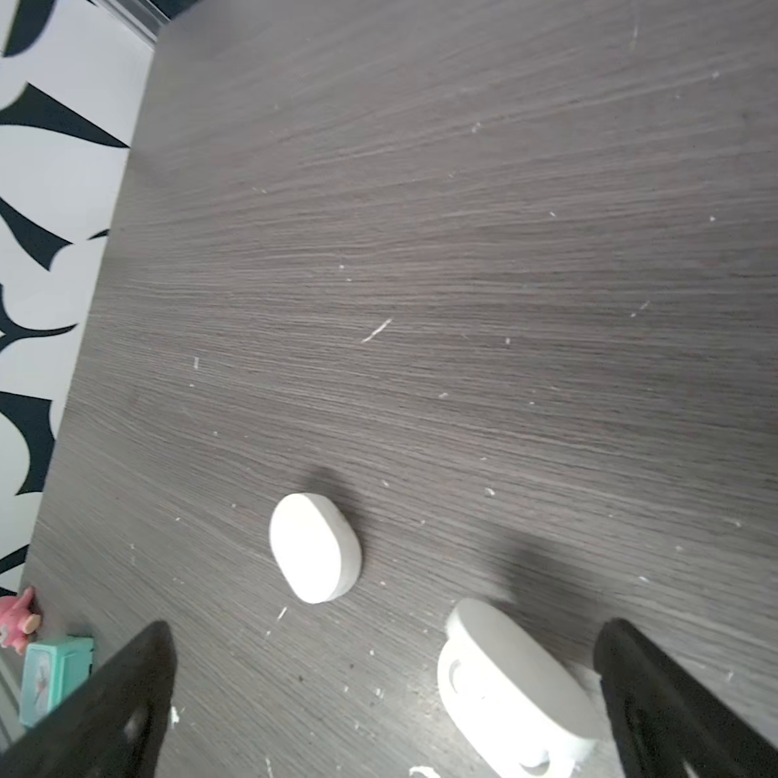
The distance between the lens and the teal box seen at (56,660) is 14 inches.
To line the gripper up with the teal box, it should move 11 inches to the left and 10 inches down.
